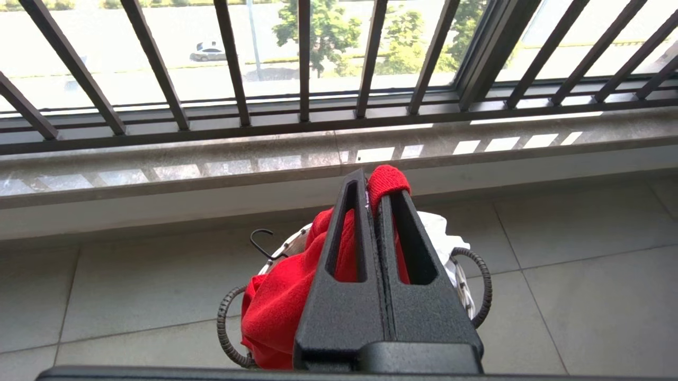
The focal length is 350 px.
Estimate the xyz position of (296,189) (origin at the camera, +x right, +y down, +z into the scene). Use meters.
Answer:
(-0.098, -0.011, 0.837)

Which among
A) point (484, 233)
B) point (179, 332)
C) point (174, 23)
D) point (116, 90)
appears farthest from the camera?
point (484, 233)

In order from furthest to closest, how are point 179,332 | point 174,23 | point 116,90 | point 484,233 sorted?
point 484,233 → point 179,332 → point 116,90 → point 174,23

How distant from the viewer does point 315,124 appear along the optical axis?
762mm

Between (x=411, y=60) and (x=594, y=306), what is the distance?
0.835 meters

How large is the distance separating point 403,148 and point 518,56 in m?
0.328

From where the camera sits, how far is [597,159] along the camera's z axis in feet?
3.166

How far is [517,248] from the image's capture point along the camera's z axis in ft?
3.295

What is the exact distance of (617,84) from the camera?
0.833 metres

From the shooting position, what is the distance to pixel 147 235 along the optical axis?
0.929 metres

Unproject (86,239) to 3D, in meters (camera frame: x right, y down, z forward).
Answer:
(-0.659, 0.122, 0.902)

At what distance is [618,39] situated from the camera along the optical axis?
0.783 metres

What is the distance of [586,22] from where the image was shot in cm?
71.8

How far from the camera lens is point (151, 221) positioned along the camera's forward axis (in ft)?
2.863

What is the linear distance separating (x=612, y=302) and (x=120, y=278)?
4.347 feet

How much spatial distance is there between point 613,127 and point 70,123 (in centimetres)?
129.3

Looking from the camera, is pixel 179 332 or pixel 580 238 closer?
pixel 179 332

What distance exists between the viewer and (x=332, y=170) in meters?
0.783

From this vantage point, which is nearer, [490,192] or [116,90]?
[116,90]

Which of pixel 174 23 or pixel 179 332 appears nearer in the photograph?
pixel 174 23

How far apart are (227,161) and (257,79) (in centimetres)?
18.9

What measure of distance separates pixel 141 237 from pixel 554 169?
1176 millimetres

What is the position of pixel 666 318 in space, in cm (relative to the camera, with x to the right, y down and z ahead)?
(89.9, 34.1, 92.6)
